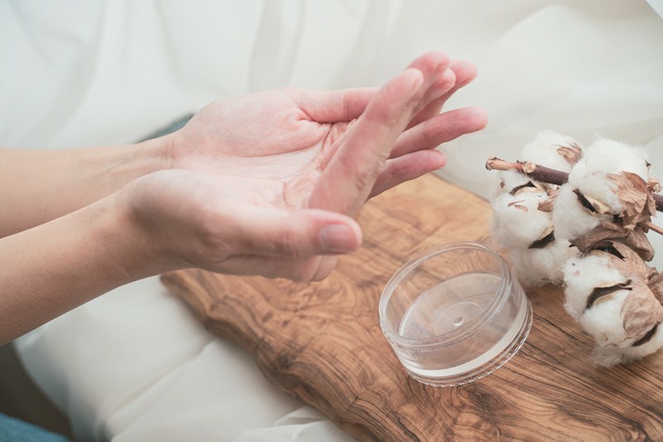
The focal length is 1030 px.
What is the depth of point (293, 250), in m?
0.413
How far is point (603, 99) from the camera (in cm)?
61.5
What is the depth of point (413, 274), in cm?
55.6
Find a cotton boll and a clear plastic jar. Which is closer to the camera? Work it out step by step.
Cotton boll: at (601, 169), depth ≈ 45.3 cm
Clear plastic jar: at (455, 315), depth ≈ 53.9 cm
Comparison: 45.3 < 53.9
Closer to the camera: cotton boll
